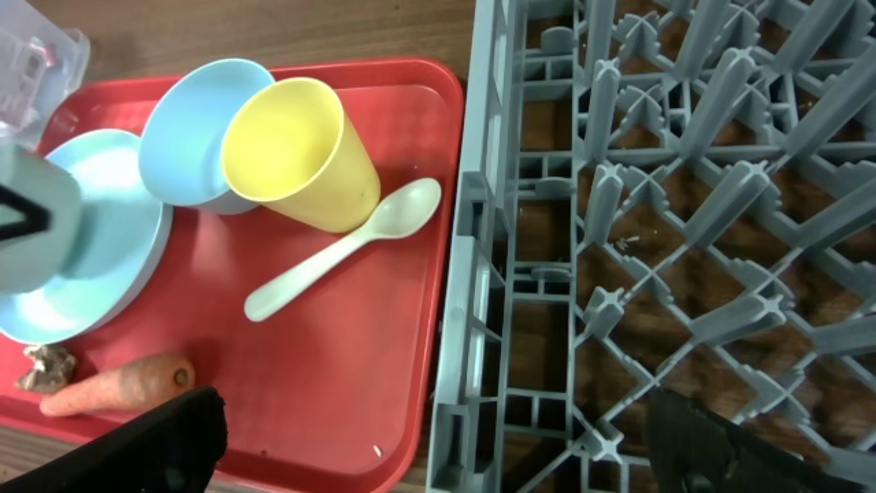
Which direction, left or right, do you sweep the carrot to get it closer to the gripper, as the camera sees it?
right
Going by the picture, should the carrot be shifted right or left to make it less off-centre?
right
